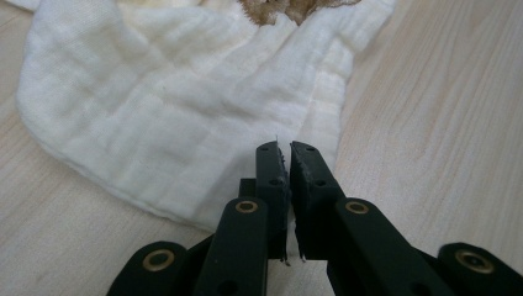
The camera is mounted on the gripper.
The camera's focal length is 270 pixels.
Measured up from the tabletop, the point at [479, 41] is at 0 centimeters.
